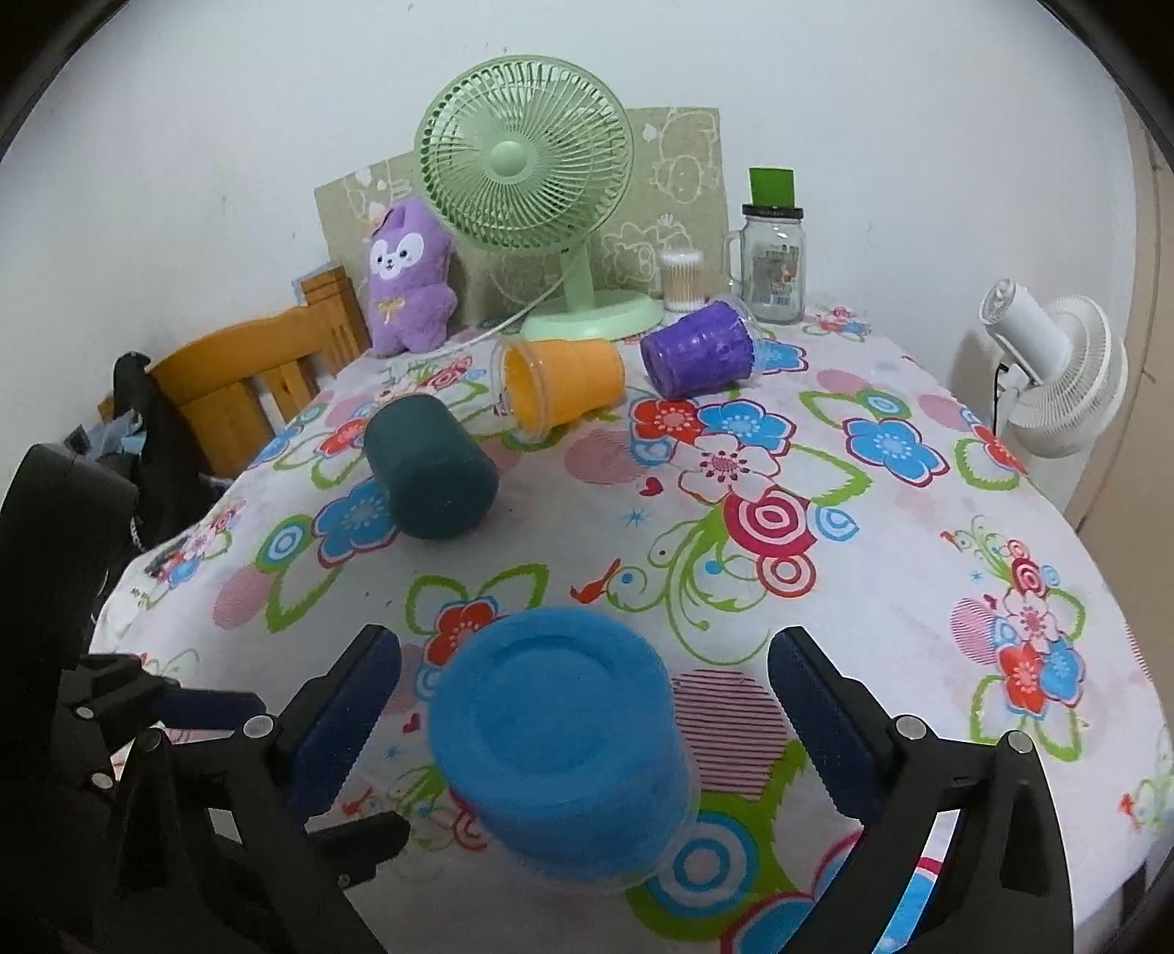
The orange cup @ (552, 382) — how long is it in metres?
That's around 0.095 meters.

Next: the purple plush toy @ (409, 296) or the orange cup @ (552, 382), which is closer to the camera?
Pretty sure it's the orange cup.

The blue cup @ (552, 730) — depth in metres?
Depth: 0.084 meters.

